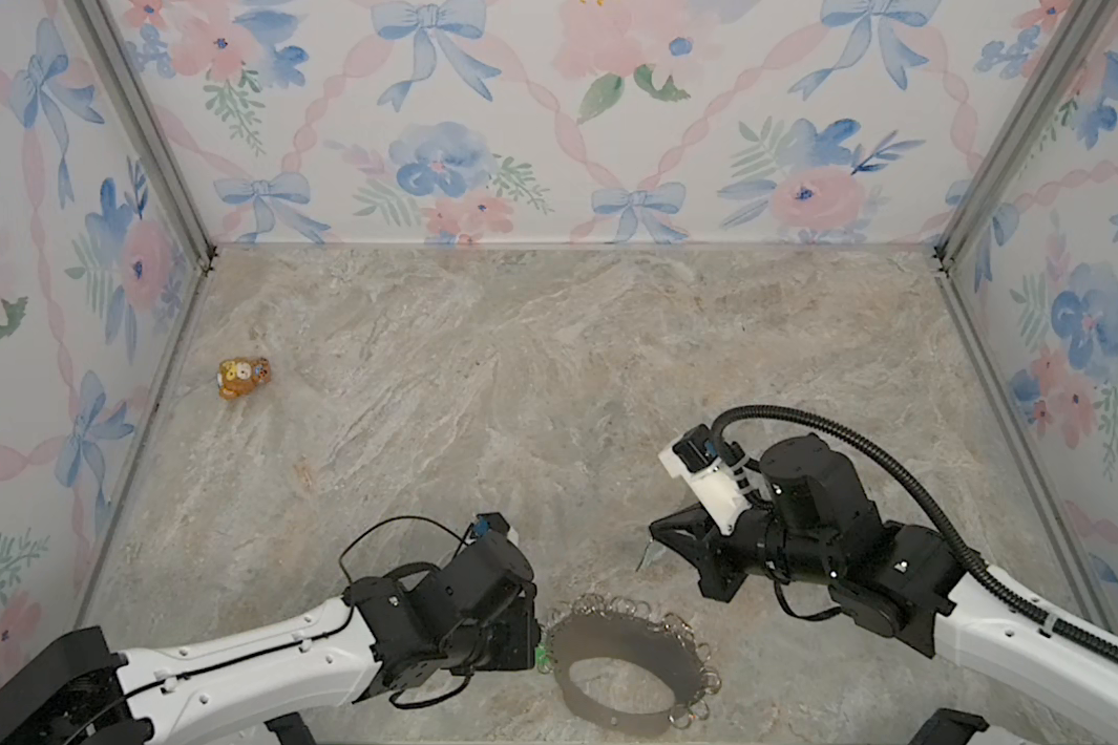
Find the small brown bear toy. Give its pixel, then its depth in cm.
(235, 377), 103.6 cm
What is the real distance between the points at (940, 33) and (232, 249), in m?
1.05
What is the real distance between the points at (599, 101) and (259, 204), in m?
0.55
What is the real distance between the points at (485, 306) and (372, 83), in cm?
35.0
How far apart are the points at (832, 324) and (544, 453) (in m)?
0.48
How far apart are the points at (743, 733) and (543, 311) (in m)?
0.60
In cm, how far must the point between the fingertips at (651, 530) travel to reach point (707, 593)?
9.7
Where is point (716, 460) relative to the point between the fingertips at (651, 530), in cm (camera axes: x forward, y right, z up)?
-10.0, 4.2, 8.7
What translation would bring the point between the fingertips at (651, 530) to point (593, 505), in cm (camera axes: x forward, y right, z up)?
17.9, -4.4, -1.5
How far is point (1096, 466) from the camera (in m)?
0.94
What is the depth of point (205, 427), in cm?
103.3
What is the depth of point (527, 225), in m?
1.24
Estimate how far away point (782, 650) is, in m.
0.85
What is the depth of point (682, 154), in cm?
114.2
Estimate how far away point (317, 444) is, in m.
1.02
